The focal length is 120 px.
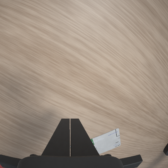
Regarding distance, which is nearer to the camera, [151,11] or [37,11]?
[37,11]

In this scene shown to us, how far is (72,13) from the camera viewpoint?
11.0cm

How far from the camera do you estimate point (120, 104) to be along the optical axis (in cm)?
16.5

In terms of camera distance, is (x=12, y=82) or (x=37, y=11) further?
(x=12, y=82)

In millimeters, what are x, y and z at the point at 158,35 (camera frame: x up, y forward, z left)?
(68, 140, -111)

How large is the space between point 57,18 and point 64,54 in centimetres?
4.0

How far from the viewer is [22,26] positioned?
10.3 cm

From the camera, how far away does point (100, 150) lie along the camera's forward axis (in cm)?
19.6

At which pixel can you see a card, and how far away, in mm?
(107, 141), 189 mm

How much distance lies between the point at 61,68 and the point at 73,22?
0.05 metres

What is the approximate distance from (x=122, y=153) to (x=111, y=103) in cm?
14.4

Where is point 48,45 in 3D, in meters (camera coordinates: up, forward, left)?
(0.041, 0.117, 0.037)

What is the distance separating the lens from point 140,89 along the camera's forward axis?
0.16 meters

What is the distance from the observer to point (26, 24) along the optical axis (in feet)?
0.34

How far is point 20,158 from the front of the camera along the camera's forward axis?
6.75 inches

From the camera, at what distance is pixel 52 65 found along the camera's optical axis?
0.13 metres

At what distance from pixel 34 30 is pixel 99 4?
0.252 ft
